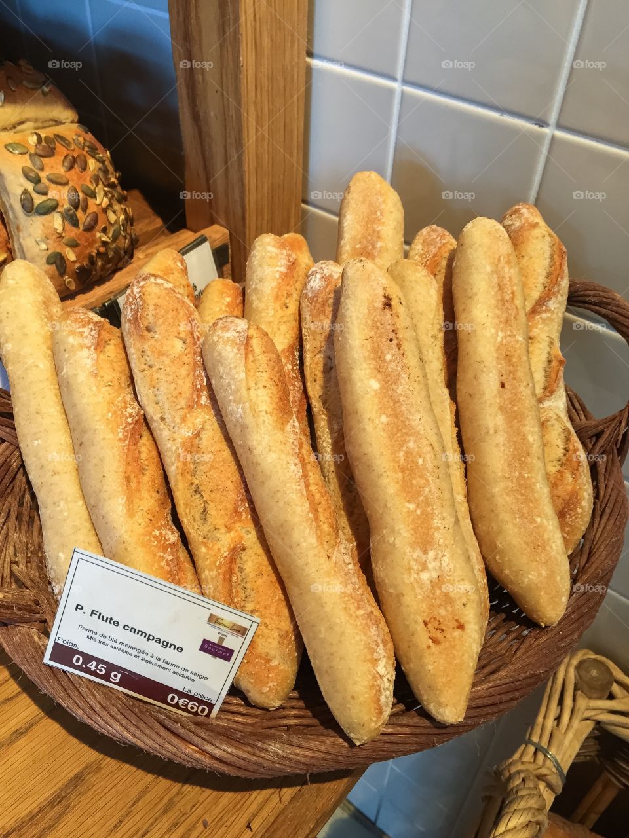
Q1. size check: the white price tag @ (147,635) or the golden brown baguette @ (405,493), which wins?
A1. the golden brown baguette

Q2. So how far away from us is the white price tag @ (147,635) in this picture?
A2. ~22.3 inches

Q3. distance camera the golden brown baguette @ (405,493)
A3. ~23.4 inches

